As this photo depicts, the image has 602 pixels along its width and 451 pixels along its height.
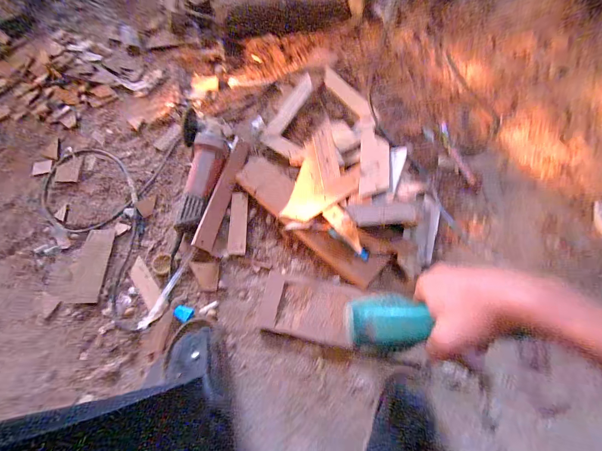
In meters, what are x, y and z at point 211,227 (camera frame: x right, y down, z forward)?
(-0.179, 0.005, 0.546)

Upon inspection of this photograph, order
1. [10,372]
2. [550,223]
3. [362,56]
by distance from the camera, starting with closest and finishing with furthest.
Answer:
[10,372] < [550,223] < [362,56]

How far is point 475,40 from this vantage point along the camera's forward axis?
0.769m

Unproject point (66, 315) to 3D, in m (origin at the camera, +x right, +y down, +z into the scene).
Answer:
(-0.444, 0.170, 0.515)

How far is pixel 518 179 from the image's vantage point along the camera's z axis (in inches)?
24.20

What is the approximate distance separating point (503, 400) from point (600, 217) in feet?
1.451

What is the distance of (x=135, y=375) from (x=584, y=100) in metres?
1.200

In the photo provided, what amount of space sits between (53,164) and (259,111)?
502 millimetres

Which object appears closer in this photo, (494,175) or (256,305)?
(256,305)

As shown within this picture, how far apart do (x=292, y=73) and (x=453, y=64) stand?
43.9cm

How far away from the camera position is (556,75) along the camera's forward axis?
28.42 inches

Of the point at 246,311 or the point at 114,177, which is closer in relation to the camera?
the point at 246,311

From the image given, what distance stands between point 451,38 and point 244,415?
1.038 m

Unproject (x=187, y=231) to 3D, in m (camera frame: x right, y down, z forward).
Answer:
(-0.224, 0.013, 0.538)

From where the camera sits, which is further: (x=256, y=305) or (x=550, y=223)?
(x=550, y=223)

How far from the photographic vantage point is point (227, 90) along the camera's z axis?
2.368ft

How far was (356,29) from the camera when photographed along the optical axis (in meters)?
0.771

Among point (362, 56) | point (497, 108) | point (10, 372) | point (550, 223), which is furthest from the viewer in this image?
point (362, 56)

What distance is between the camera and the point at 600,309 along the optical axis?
0.507 m

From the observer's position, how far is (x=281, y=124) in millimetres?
671

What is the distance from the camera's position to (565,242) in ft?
1.845

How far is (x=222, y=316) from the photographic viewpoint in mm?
508

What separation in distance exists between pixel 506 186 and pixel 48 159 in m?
1.060
